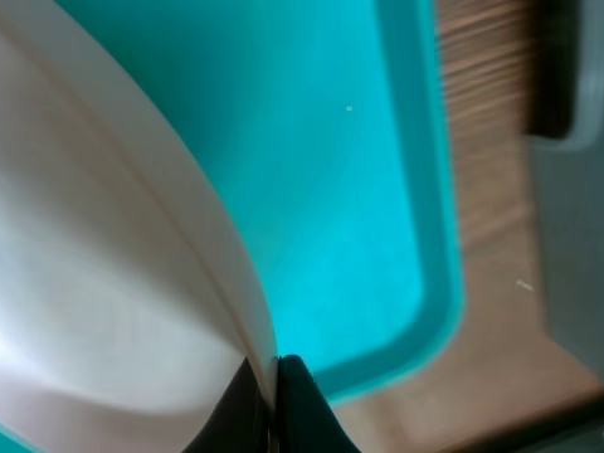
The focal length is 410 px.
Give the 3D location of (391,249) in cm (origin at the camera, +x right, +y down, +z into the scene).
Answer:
(4.1, 1.1, 19.3)

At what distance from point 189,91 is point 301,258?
0.279 ft

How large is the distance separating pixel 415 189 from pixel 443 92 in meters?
0.040

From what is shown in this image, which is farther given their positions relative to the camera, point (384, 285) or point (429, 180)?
point (384, 285)

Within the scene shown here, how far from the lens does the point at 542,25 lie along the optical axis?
161mm

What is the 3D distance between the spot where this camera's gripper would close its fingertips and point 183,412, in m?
0.044

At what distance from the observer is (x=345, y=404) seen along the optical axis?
24.7 centimetres

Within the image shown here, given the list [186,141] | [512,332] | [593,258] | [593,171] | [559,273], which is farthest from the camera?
[512,332]

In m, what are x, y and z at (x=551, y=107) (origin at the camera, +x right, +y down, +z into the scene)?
(0.106, -0.050, 0.180)

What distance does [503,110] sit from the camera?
0.176 metres

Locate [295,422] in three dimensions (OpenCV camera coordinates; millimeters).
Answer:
(-1, 30, 63)

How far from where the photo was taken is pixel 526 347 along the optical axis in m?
0.258

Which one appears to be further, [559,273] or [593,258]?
[559,273]

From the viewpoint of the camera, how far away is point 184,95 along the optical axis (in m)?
0.141

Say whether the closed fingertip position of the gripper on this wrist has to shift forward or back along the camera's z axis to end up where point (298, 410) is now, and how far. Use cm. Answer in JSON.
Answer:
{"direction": "back", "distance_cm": 2.9}

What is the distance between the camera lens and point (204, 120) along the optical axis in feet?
0.481

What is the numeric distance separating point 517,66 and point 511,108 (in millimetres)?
17

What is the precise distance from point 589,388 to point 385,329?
0.178m

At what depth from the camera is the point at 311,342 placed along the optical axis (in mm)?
212

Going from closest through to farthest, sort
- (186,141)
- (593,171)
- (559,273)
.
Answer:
1. (186,141)
2. (593,171)
3. (559,273)

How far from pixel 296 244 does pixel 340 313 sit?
0.049 meters

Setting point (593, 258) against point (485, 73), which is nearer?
point (485, 73)

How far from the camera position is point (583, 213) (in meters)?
0.185

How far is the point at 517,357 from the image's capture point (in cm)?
26.1

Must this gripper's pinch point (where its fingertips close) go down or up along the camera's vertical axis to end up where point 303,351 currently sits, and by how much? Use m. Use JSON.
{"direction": "down", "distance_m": 0.032}

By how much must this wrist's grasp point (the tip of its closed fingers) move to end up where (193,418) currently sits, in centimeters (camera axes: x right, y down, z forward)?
(-2.5, 2.4, 2.5)

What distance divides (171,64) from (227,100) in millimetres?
22
